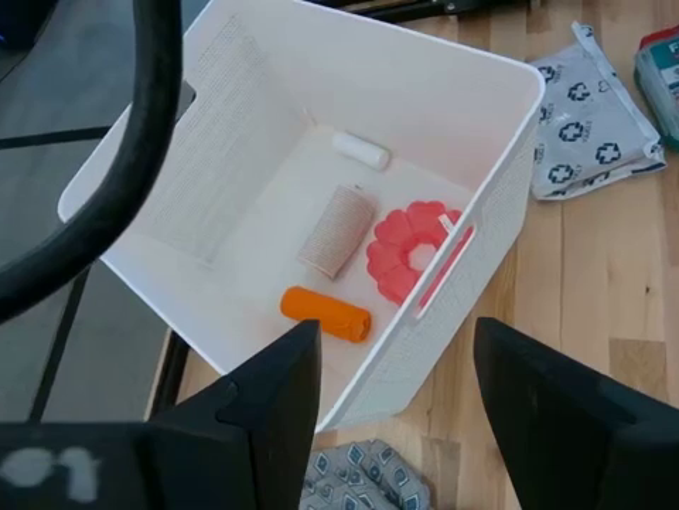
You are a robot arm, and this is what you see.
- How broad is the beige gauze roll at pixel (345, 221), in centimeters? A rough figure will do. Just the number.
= 6
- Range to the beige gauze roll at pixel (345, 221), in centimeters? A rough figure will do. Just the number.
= 54
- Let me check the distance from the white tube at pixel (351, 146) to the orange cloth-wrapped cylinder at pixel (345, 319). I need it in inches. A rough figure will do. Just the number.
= 9
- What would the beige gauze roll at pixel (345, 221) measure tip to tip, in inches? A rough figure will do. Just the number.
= 4
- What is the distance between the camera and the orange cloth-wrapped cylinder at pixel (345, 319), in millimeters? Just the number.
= 505
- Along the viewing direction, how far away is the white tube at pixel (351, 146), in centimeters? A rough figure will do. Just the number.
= 59
